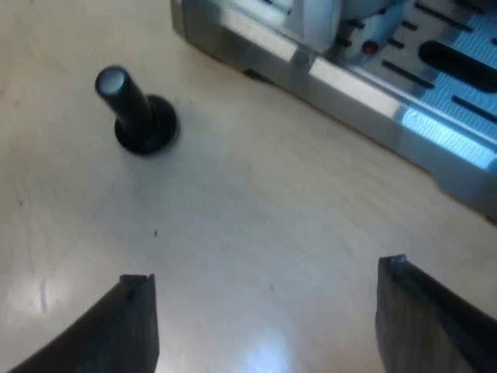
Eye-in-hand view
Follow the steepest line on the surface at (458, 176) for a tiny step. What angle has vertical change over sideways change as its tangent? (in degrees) 79 deg.
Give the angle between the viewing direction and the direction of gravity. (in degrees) 22 deg.
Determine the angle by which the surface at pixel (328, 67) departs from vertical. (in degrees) 66 deg.
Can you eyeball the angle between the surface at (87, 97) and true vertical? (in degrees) 90 deg.
